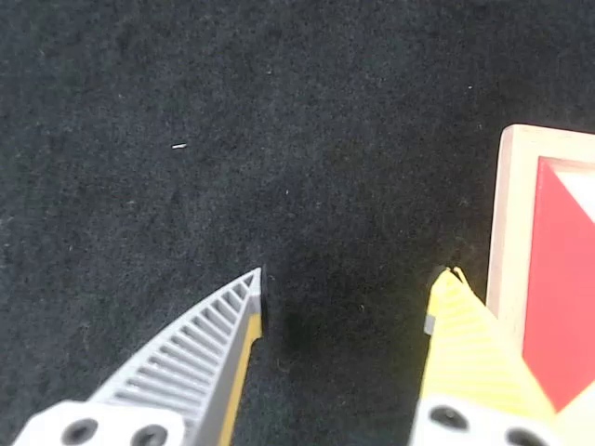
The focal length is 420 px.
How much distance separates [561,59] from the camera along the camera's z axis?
0.155 meters

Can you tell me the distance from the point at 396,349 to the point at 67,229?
11.8 cm

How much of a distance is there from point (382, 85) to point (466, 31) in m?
0.037

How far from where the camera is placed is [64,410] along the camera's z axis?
7.3cm

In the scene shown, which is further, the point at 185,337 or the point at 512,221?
the point at 512,221

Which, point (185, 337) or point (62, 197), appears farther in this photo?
point (62, 197)

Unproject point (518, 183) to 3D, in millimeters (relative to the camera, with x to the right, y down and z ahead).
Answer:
(79, -12, 146)

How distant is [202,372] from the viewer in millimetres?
91

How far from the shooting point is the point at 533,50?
15.5 centimetres

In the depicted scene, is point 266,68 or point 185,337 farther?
point 266,68

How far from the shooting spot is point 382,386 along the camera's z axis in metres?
0.144

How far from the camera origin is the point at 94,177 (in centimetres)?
14.4

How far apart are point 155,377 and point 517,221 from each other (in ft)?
0.405

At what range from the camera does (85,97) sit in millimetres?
146

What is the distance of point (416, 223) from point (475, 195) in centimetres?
2.4

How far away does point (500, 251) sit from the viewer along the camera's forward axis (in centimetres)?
14.5

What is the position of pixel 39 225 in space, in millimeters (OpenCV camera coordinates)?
(-83, 2, 142)

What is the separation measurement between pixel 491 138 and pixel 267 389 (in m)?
0.117

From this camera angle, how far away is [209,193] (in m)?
0.146

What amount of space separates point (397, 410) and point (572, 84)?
0.133m

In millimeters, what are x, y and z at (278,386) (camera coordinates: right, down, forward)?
(-3, 57, 142)
